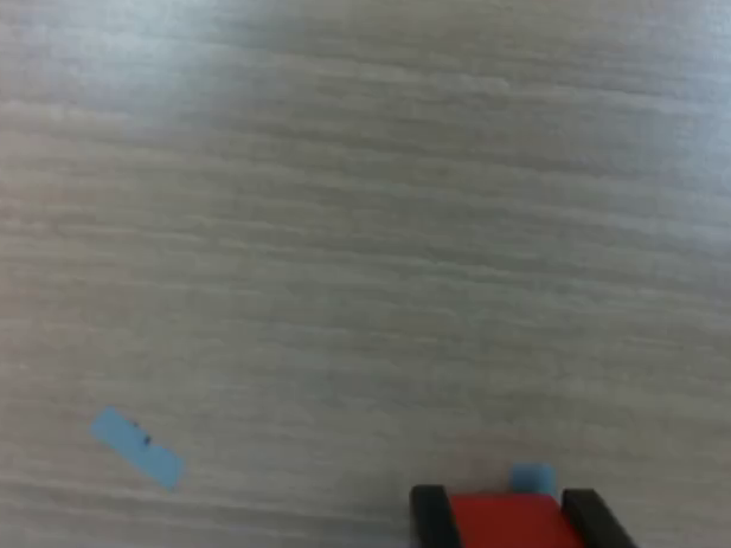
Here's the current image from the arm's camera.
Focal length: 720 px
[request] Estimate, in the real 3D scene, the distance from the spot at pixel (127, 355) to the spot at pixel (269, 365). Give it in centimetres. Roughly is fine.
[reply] 3
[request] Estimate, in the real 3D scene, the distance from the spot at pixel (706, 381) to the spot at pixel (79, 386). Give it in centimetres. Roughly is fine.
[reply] 14
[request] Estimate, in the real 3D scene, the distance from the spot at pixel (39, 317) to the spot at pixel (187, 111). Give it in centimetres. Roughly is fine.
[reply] 6
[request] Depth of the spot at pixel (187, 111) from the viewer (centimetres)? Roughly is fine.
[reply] 16
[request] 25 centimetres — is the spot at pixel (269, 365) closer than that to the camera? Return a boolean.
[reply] true
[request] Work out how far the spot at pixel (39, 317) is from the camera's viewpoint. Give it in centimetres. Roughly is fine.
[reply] 16
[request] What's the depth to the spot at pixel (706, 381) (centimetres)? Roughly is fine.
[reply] 17
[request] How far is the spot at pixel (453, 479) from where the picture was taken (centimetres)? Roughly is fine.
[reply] 17
